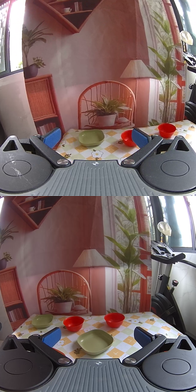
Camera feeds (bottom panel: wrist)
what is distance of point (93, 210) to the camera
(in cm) 65.8 cm
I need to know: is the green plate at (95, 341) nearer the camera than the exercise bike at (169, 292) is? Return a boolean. true
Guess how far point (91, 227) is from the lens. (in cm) 69.4 cm
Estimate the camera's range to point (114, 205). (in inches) 26.2 in
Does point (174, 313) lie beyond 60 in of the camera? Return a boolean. false
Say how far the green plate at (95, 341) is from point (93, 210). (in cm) 85.1 cm
